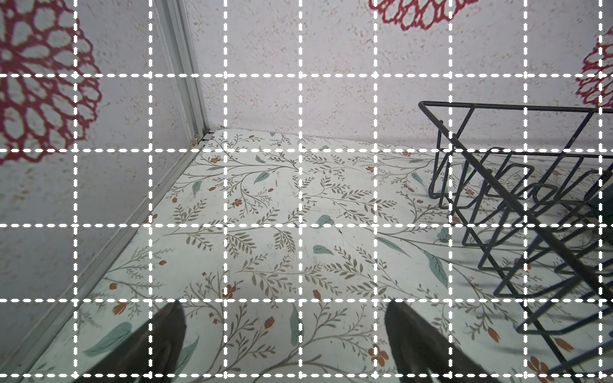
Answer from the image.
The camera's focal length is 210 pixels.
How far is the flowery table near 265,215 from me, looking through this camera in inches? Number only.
10.5
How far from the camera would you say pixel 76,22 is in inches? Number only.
8.9
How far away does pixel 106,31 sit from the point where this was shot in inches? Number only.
10.1
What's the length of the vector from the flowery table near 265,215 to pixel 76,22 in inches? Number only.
11.0
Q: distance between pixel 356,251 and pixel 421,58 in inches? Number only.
12.4
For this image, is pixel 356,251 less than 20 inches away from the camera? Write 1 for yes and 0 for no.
1
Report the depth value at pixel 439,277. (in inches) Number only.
8.4
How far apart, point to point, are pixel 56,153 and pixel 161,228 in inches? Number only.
4.9
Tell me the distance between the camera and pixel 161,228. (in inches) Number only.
9.9
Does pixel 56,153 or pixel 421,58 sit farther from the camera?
pixel 421,58
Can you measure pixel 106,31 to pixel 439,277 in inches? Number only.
17.9
